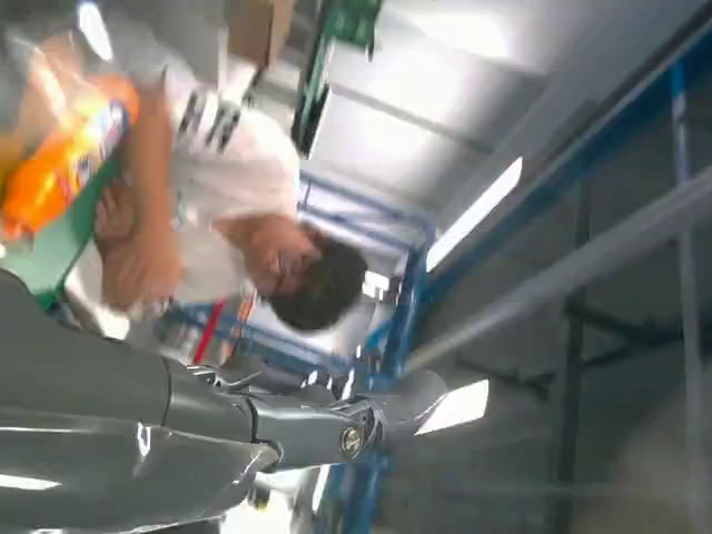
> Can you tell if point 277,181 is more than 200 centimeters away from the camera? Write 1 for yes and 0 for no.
0
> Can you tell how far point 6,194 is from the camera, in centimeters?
Roughly 54.4 centimeters
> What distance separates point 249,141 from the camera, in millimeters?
Roughly 930 millimeters
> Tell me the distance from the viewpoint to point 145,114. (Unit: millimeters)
Roughly 788 millimeters
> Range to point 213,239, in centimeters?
Roughly 105.2 centimeters
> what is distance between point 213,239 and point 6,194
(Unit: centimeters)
Roughly 51.8 centimeters
